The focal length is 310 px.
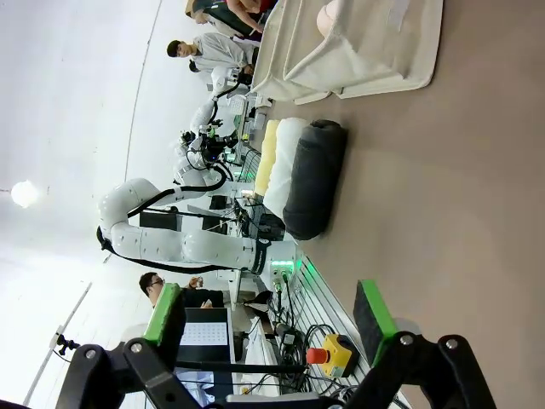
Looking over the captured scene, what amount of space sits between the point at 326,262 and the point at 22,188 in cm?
484.0

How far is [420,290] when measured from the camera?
29.2 centimetres

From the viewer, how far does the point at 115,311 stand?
306.6cm

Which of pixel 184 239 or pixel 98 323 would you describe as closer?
pixel 184 239

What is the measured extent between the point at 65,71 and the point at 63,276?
2.880 meters

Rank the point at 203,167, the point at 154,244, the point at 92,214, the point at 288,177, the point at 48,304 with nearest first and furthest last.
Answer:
the point at 288,177
the point at 154,244
the point at 203,167
the point at 48,304
the point at 92,214

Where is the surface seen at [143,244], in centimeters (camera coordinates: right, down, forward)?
(-42.8, 11.4, 95.5)

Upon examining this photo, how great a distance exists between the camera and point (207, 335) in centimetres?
124.9

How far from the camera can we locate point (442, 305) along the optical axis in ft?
0.845

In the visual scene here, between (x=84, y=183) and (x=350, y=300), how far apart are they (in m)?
4.474

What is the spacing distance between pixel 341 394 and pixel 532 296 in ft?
1.822

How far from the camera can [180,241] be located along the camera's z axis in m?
0.998

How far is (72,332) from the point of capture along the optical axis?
8.226 ft

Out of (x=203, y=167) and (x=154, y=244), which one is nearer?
(x=154, y=244)

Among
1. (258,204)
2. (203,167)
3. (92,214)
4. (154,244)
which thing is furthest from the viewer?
(92,214)

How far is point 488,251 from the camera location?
0.215 meters

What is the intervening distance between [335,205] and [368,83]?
217 mm

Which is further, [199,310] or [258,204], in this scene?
[258,204]

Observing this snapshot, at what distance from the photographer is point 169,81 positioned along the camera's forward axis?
12.695 feet

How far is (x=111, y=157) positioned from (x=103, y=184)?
41.1 centimetres

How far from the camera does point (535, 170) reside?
6.90 inches

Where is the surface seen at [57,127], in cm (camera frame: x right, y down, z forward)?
(-309.2, -119.1, 355.8)

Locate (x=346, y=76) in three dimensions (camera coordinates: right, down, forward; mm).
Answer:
(96, -176, 372)
